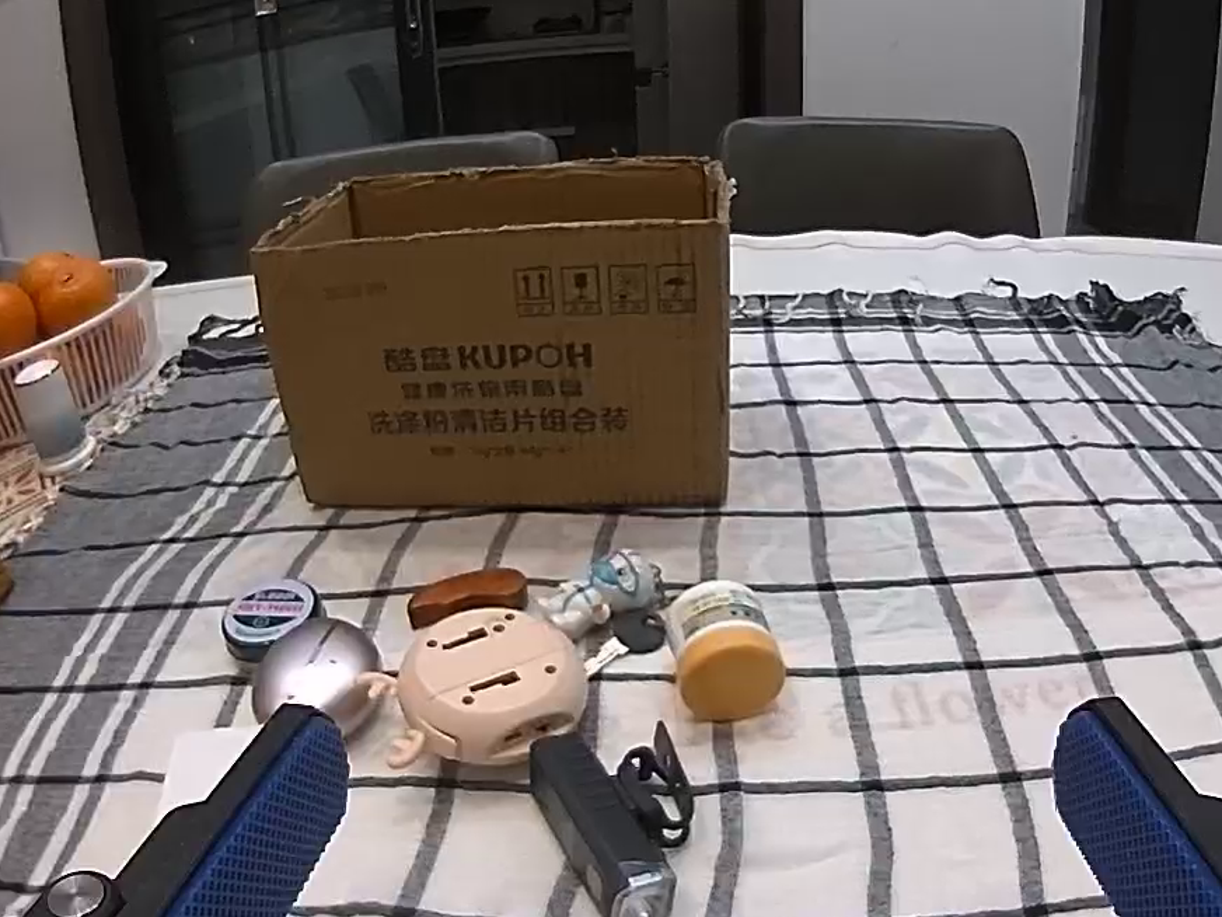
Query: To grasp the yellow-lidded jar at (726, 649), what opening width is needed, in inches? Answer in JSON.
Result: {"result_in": 1.4}
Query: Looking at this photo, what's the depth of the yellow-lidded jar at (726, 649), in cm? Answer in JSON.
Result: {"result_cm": 30.4}
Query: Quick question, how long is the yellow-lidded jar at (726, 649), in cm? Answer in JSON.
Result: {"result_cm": 5.4}
